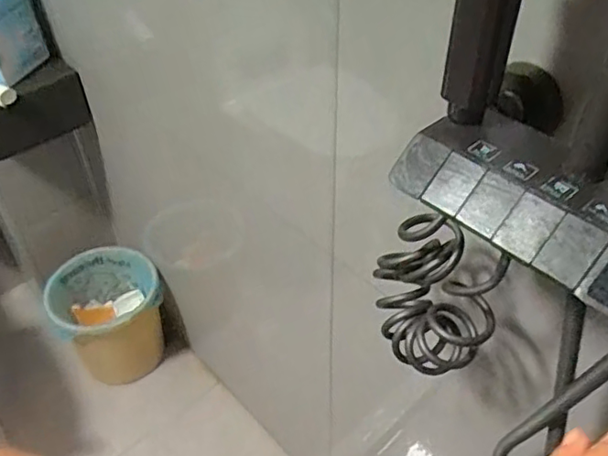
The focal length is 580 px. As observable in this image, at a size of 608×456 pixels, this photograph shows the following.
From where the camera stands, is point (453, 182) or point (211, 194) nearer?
point (453, 182)

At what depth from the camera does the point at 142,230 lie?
1600 mm

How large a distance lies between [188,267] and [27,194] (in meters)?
0.440

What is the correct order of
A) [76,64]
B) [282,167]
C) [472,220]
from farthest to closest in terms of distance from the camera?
1. [282,167]
2. [76,64]
3. [472,220]

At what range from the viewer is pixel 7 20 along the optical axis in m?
1.021

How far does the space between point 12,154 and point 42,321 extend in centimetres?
59.3

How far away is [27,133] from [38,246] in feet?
1.367

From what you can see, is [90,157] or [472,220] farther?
[90,157]

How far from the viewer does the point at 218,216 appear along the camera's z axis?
1.520 m

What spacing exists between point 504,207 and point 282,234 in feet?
3.840

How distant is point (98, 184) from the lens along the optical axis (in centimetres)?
141.9

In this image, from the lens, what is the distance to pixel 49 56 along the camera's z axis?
1149 millimetres

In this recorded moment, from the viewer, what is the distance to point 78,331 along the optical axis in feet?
4.167

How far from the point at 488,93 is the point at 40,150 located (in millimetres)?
1143

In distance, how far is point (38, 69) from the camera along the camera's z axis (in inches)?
46.23

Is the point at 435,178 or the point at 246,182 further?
the point at 246,182

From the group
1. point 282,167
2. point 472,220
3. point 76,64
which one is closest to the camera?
point 472,220

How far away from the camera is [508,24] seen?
13.16 inches

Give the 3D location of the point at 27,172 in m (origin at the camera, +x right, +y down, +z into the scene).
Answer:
(-0.641, -0.128, 1.336)

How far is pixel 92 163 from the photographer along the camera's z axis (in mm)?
1344

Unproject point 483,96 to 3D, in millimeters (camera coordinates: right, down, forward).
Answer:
(115, -84, 370)

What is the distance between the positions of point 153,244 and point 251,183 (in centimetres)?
32.7

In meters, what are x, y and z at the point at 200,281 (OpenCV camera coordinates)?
(-0.277, 0.143, 1.537)
